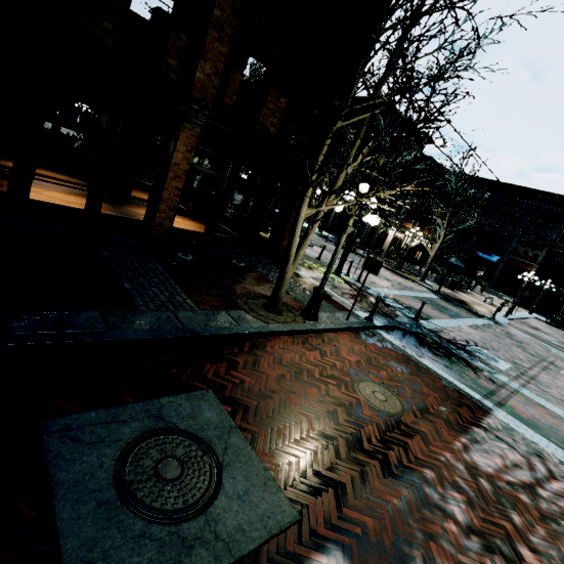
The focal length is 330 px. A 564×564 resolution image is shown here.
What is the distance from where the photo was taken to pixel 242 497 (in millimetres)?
3517

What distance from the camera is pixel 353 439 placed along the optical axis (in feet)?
16.6

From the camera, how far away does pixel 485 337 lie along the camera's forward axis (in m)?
15.4

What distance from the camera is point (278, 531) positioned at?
3.34 m

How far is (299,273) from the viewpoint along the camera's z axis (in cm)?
1307

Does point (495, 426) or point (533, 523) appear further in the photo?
point (495, 426)

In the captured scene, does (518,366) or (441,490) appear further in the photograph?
(518,366)

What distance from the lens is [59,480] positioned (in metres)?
3.01

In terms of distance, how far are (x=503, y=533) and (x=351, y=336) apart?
16.6 feet

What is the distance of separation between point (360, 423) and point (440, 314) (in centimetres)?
1275

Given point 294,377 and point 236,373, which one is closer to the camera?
point 236,373

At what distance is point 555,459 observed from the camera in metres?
6.87

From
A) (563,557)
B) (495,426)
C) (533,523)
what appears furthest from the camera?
(495,426)

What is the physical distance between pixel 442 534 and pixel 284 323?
4592 mm

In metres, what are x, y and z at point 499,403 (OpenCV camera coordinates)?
(5.47, 3.05, 8.47)

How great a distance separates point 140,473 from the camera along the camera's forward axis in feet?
11.0

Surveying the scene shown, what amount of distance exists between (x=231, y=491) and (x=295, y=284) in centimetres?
818

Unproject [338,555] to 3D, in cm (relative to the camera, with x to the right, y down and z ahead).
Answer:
(55, 267, 336)

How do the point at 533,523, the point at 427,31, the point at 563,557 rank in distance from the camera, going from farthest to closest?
the point at 427,31 → the point at 533,523 → the point at 563,557

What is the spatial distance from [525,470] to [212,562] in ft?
19.5

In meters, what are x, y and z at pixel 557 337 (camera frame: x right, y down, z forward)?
(20.42, 4.05, 24.69)

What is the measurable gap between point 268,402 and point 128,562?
2.67m

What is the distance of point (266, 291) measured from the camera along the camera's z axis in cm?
959
